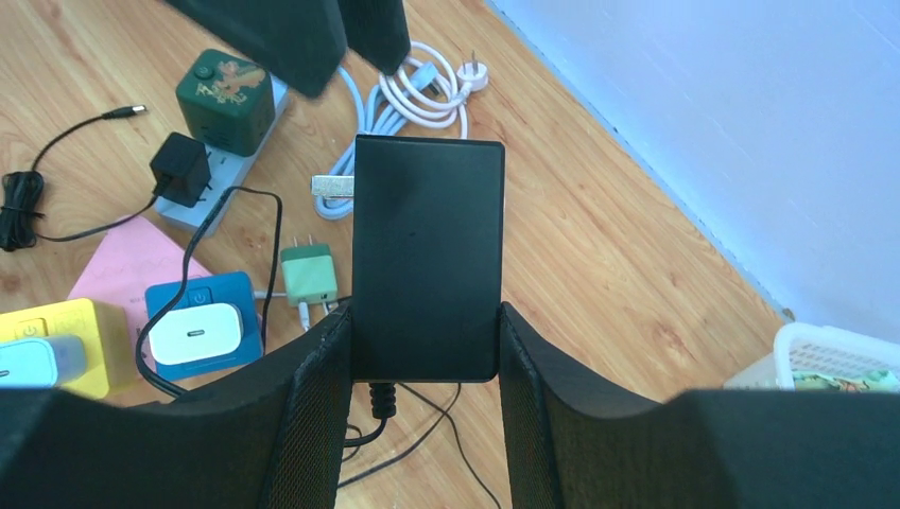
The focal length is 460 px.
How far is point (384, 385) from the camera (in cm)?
13.9
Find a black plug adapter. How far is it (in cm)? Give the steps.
Location: (179, 163)
Endpoints: (154, 156), (207, 182)
Apparent size = √((207 − 154)² + (182 − 156)²) = 59 px
Physical size ≈ 4.6 cm
Depth = focal length × physical size / apparent size = 460 × 4.6 / 59 = 35.9 cm
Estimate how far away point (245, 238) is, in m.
0.40
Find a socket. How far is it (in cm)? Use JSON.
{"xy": [229, 167], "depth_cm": 39.2}
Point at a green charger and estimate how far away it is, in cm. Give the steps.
Location: (308, 264)
Endpoints: (305, 246), (313, 304)
Apparent size = √((313 − 305)² + (304 − 246)²) = 59 px
Physical size ≈ 4.9 cm
Depth = focal length × physical size / apparent size = 460 × 4.9 / 59 = 38.2 cm
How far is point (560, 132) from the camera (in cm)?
56.2
